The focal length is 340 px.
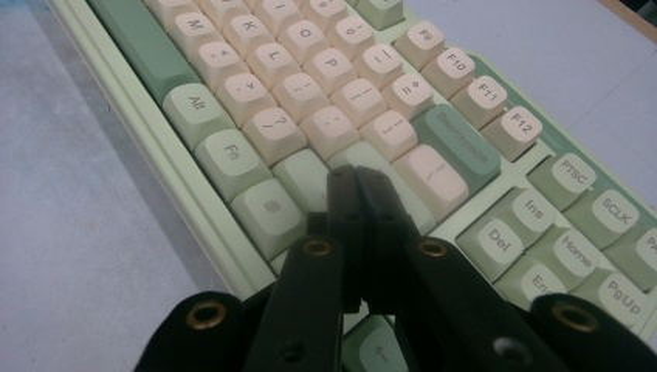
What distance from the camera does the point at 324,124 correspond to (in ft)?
0.40

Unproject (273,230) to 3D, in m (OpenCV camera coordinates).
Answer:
(-0.016, 0.013, 0.101)

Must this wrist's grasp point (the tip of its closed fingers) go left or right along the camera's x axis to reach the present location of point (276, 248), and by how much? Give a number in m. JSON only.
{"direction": "left", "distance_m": 0.024}

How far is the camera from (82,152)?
129 mm

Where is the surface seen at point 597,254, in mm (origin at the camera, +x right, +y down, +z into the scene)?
(93, 24, 115)

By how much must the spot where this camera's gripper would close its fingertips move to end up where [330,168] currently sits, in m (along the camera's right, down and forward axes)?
(-0.008, -0.013, 0.007)

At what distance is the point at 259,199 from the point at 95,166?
0.235ft

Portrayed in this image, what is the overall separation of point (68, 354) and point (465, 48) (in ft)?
0.65

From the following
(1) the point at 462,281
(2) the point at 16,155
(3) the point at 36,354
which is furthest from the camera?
(2) the point at 16,155

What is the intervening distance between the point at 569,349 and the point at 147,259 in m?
0.12

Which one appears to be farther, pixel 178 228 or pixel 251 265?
pixel 178 228

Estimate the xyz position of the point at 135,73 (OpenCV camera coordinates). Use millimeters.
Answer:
(-73, -42, 126)

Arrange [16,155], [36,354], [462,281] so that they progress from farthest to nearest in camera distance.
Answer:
[16,155] → [36,354] → [462,281]

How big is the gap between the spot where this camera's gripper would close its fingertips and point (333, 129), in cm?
3.0

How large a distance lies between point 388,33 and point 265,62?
6.5 centimetres

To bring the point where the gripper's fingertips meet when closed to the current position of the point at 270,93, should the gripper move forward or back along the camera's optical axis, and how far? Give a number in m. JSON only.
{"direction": "forward", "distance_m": 0.019}

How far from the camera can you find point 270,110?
12.1 cm

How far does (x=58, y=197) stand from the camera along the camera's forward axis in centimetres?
11.9

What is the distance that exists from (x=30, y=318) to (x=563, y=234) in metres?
0.17

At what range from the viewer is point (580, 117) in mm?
213

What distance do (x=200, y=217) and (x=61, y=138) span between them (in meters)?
0.07

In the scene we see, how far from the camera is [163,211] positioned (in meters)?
0.12

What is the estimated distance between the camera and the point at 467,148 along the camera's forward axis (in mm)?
127

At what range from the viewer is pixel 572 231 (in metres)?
0.12

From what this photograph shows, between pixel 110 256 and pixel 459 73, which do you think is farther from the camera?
pixel 459 73

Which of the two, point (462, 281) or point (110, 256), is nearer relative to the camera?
point (462, 281)

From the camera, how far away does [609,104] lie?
0.748ft
